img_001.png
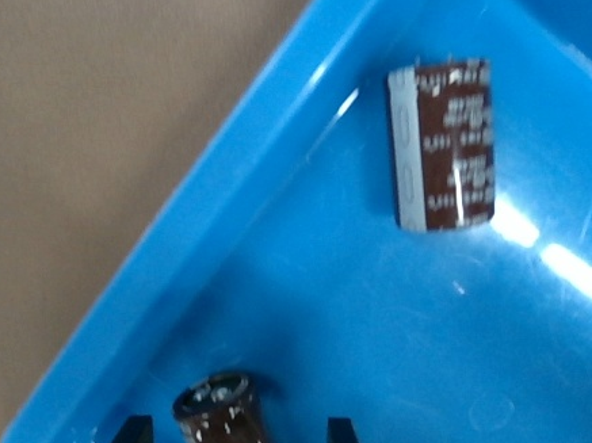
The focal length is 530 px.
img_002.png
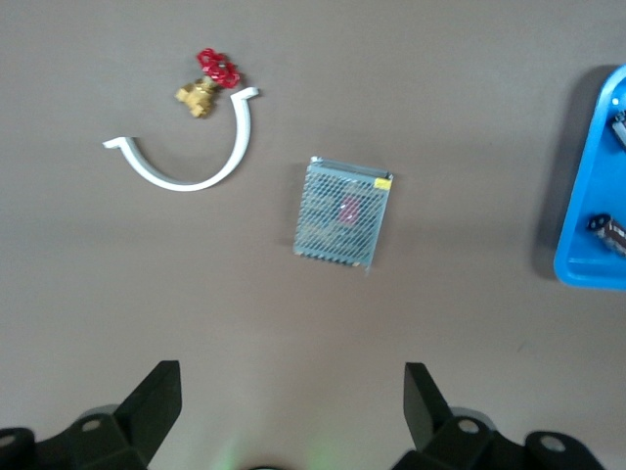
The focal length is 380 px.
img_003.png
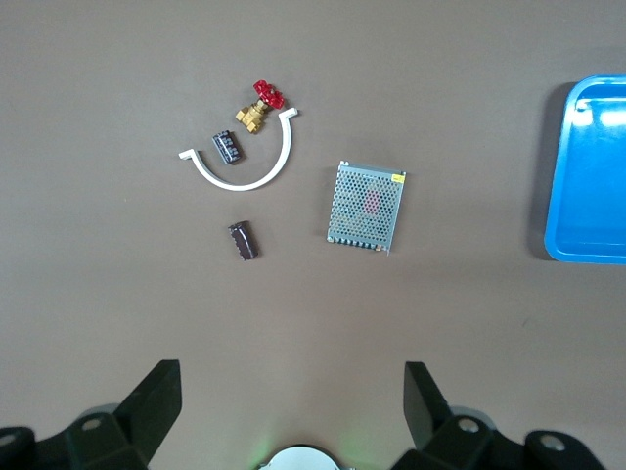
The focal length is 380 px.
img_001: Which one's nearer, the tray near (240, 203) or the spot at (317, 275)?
the tray near (240, 203)
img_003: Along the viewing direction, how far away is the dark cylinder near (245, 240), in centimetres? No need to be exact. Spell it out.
sixty-one centimetres
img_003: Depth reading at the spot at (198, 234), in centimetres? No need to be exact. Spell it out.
sixty-five centimetres
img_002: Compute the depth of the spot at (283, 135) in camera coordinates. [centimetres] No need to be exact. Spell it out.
forty-seven centimetres
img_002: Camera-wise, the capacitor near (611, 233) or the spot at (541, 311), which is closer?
the capacitor near (611, 233)
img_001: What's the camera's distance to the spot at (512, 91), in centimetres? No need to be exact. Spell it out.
seventeen centimetres
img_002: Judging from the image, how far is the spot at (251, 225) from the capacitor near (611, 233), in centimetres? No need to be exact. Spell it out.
forty-five centimetres
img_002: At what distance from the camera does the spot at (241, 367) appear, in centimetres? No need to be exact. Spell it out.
fifty-nine centimetres
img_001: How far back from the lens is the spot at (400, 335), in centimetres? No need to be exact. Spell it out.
nineteen centimetres
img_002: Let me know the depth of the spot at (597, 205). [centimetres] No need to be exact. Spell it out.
forty-seven centimetres
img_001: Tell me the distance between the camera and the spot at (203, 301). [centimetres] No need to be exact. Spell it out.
eighteen centimetres
